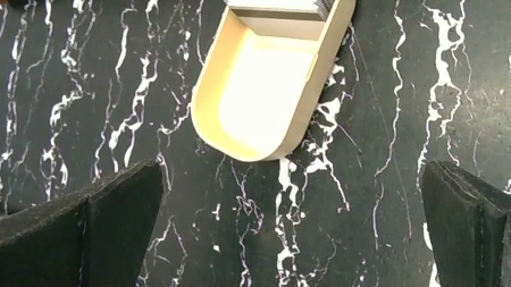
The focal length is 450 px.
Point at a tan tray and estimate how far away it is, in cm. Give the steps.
Pixel: (260, 84)
Opposite edges: (217, 34), (327, 76)
Apparent size = sqrt((327 - 217)^2 + (76 - 34)^2) = 118 px
True size ≈ 10.7 cm
Depth = focal length * true size / apparent size = 450 * 10.7 / 118 = 40.8 cm
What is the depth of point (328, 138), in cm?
39.0
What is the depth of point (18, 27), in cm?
58.9
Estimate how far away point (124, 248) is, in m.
0.116
